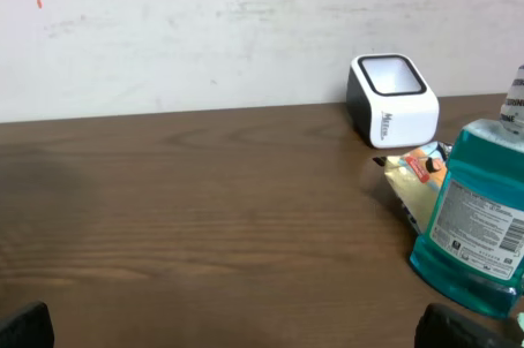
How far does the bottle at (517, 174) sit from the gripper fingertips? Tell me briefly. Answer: Around 21.8 cm, I'd say.
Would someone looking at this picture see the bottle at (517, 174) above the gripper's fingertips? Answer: Yes.
